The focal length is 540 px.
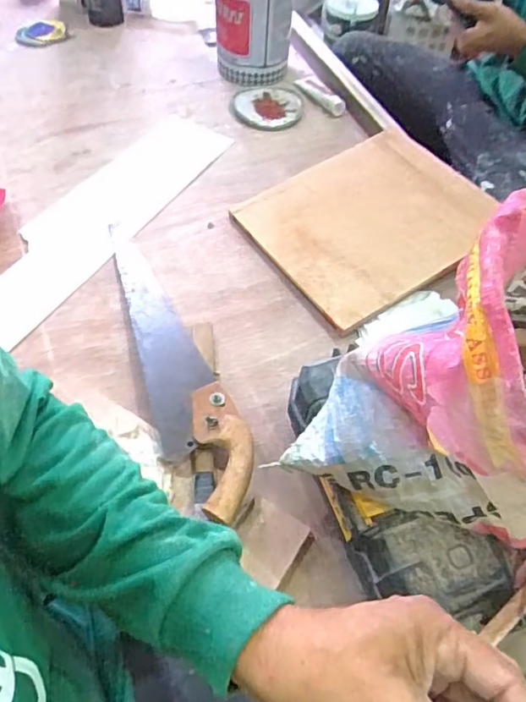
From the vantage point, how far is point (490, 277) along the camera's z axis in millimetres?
380

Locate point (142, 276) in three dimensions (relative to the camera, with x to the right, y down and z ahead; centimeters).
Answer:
(-19.4, -12.0, 86.5)

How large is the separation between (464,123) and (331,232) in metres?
0.450

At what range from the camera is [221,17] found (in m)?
1.151

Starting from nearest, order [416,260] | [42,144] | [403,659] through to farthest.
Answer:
1. [403,659]
2. [416,260]
3. [42,144]

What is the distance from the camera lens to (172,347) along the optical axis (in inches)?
29.72

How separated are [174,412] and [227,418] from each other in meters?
0.069

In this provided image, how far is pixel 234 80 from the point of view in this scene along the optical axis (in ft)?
4.092

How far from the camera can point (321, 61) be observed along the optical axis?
4.174 ft

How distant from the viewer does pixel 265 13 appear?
3.738 ft

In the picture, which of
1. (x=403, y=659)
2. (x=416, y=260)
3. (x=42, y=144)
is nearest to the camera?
(x=403, y=659)

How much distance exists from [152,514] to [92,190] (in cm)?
77.5

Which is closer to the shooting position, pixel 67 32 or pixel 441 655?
pixel 441 655

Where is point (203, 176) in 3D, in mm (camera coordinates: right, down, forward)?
(-113, -332, 1025)

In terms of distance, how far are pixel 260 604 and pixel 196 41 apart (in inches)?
56.48

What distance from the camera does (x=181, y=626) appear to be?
296 millimetres

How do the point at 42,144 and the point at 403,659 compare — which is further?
the point at 42,144

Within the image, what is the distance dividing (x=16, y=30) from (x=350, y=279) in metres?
1.115

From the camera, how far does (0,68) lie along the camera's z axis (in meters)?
1.176

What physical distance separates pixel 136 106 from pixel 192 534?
41.23 inches

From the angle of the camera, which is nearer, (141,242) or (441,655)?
(441,655)

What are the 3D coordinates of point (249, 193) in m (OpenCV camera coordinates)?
(-0.026, -0.296, 1.009)

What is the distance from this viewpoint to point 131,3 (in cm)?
139.1
